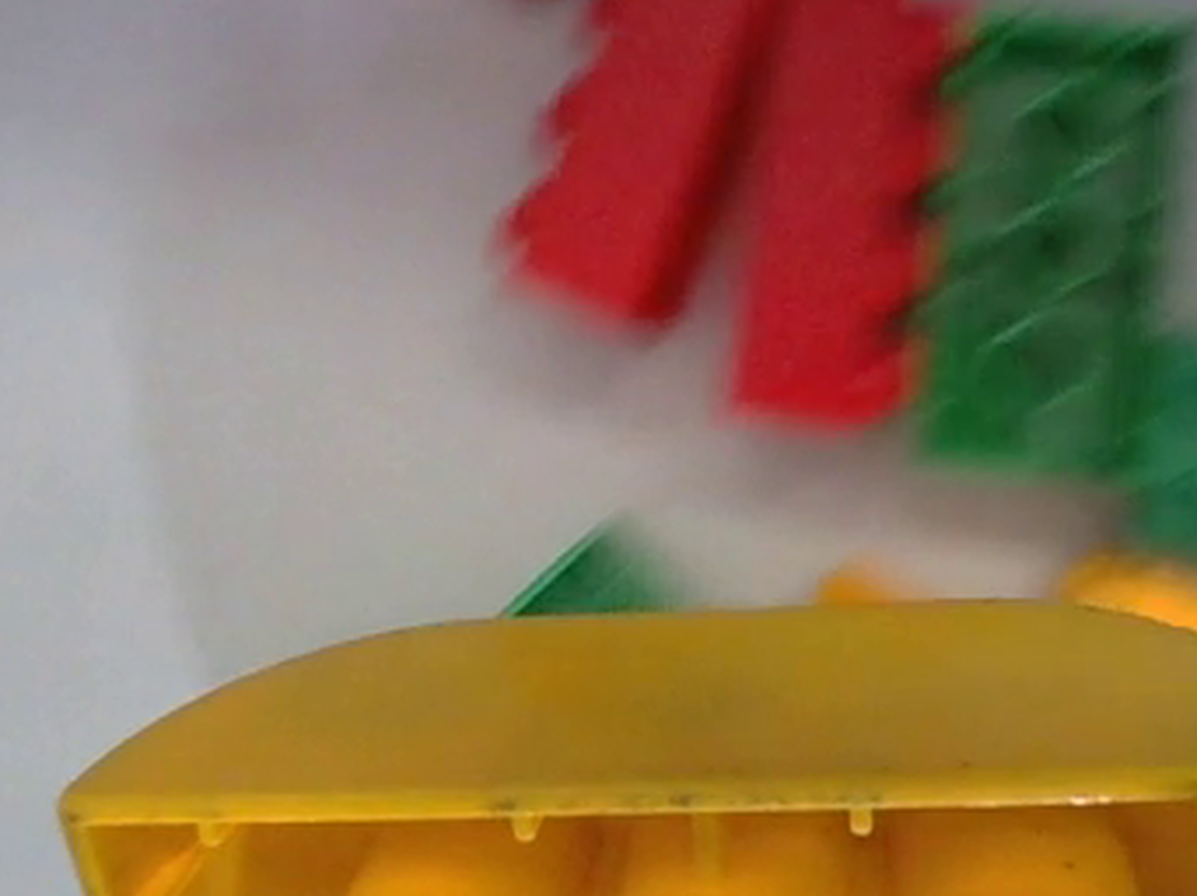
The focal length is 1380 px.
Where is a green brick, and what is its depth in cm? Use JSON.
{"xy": [1055, 204], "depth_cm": 18.9}
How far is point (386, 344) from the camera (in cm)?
22.6
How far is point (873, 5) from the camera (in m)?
0.181
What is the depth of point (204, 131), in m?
0.228
